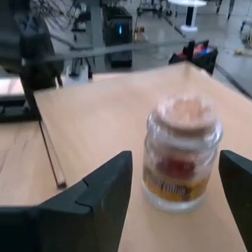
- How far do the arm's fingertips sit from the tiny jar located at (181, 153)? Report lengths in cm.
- 1.3 cm
